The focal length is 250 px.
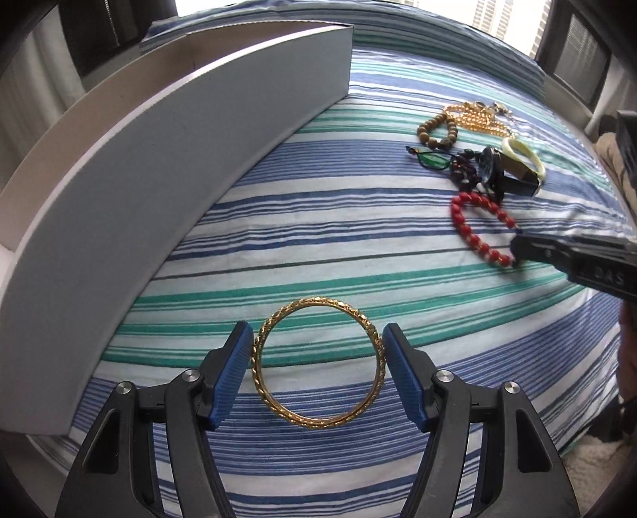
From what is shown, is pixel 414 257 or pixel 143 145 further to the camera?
pixel 414 257

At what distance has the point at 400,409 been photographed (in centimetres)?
11.4

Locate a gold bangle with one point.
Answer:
[258, 371]

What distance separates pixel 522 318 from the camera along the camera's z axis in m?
0.134

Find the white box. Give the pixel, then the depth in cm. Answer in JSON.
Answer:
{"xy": [199, 140], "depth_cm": 12.7}

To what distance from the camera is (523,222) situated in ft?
0.568

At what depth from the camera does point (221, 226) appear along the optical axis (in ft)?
0.541

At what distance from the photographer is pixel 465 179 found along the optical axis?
18.1 centimetres

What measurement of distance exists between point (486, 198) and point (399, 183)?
0.279 feet

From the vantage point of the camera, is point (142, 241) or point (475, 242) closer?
point (142, 241)

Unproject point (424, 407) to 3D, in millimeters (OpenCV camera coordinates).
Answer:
(34, 45, 62)

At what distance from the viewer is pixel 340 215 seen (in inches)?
6.65

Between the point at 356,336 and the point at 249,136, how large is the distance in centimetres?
16.0

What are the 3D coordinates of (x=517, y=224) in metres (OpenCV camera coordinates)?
(0.188, -0.036, 0.171)

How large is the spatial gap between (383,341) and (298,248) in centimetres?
7.8

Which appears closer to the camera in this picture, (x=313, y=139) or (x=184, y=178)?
(x=184, y=178)

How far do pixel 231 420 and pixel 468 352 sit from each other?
0.147 m

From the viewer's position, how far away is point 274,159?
19.6 cm

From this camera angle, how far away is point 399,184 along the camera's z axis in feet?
0.606

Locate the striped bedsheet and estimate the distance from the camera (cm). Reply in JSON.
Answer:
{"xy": [319, 239], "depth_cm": 16.1}
